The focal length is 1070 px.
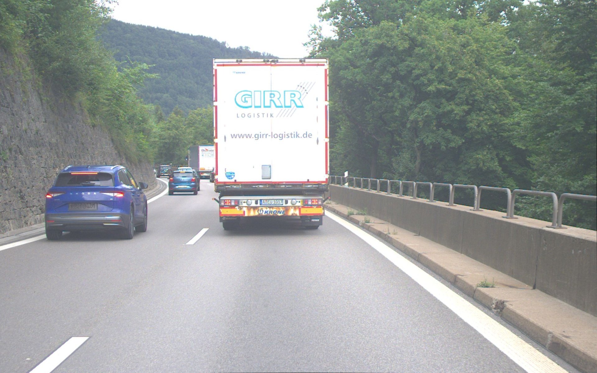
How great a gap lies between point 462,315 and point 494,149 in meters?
44.0

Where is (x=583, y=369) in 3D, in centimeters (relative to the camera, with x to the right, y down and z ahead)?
(214, 138, 795)

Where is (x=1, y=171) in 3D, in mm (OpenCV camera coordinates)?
(-6877, -257, 24846)

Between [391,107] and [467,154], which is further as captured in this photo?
[391,107]

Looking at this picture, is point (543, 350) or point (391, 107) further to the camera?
point (391, 107)

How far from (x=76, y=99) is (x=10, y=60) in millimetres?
9803

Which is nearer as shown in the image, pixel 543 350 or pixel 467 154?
pixel 543 350

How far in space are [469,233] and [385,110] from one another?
46.3m

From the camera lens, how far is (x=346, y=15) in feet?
230

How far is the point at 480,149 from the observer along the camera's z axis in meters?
54.2

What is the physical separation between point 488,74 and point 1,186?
3350 centimetres

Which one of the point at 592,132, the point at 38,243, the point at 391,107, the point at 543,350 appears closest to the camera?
the point at 543,350

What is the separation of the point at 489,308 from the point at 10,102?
63.0ft

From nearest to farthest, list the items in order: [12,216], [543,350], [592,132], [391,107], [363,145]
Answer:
[543,350]
[12,216]
[592,132]
[391,107]
[363,145]

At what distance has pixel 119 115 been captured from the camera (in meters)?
49.8

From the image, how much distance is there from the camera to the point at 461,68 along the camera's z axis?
173 ft

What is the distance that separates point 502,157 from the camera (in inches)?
2156

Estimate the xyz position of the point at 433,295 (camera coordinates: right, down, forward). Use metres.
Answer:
(1.63, 1.34, 12.67)

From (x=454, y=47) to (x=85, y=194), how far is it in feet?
115

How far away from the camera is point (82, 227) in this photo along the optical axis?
21350 mm

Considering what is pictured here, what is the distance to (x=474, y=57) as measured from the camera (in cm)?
5419

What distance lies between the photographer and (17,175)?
2635cm

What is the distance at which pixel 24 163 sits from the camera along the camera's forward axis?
27.5 meters
